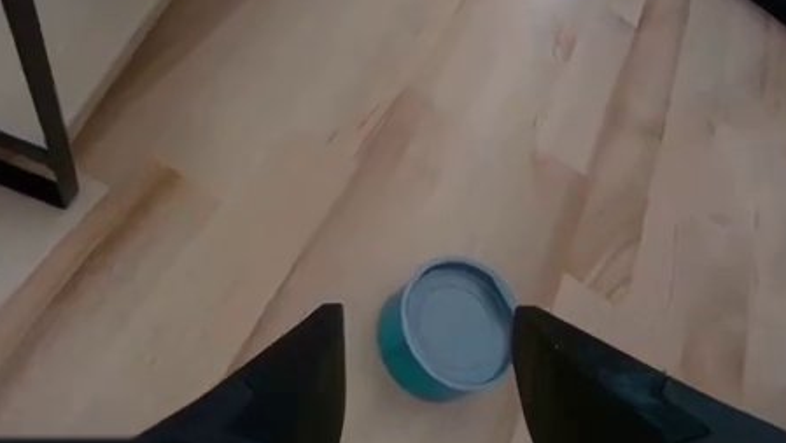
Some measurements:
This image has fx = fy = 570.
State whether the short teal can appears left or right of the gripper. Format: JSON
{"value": "right"}

